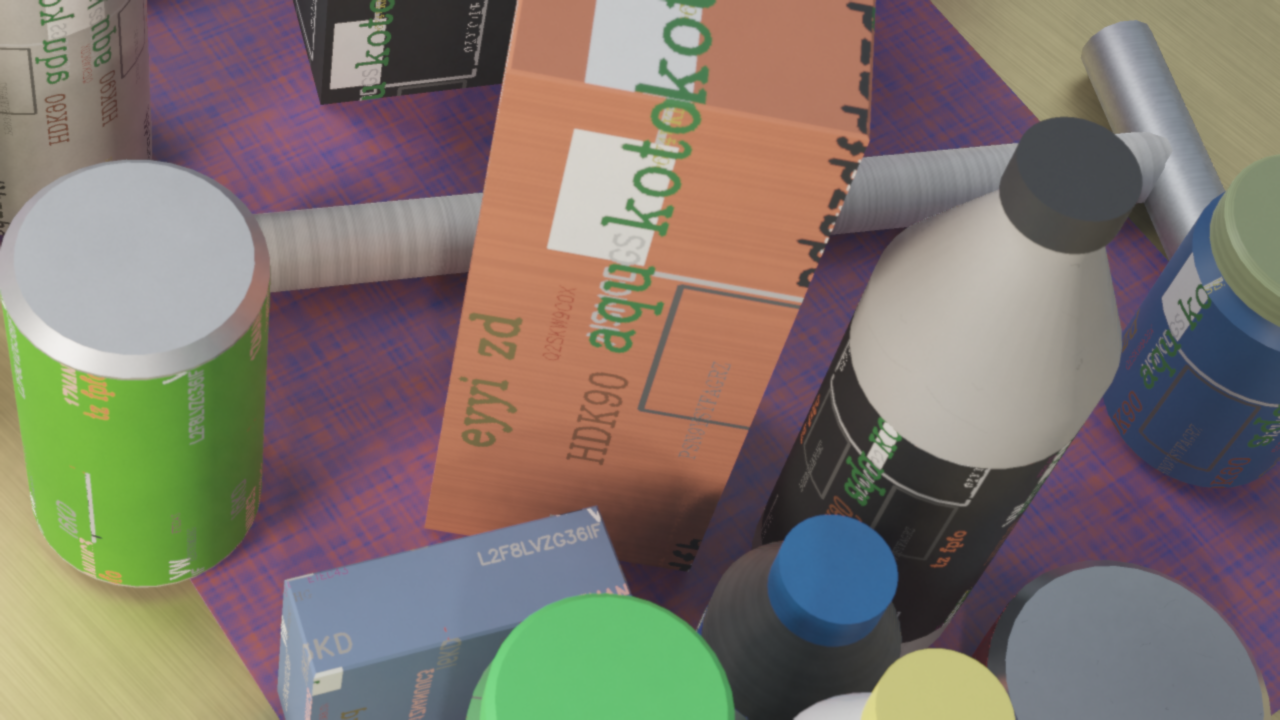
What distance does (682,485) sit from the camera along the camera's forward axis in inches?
23.52

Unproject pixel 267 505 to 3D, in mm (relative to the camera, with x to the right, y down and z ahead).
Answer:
(-111, 43, 629)

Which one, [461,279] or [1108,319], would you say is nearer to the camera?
[1108,319]

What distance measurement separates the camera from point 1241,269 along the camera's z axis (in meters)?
0.612

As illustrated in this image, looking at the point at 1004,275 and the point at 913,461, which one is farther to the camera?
the point at 913,461

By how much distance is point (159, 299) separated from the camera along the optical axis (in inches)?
20.39

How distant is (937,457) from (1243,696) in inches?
5.70

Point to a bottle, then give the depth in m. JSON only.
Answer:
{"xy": [805, 619], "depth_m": 0.517}

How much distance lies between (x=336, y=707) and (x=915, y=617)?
170 mm

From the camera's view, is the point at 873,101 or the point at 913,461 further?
the point at 873,101

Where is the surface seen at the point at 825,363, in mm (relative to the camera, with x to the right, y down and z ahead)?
(61, 1, 691)

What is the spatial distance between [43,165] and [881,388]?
265 millimetres

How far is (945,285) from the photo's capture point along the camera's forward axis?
50.9cm

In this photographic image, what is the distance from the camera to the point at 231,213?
1.756 feet

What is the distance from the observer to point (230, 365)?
52.7 centimetres

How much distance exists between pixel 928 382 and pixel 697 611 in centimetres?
14.7

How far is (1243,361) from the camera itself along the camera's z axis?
628 millimetres

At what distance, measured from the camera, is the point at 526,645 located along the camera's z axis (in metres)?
0.481
